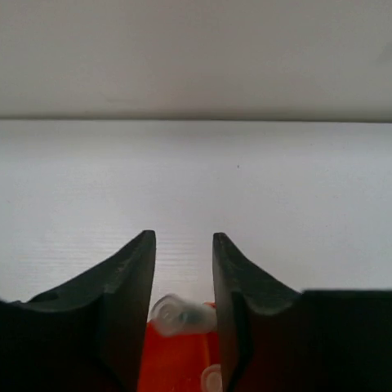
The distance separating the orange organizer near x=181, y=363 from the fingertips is 0.106 m.
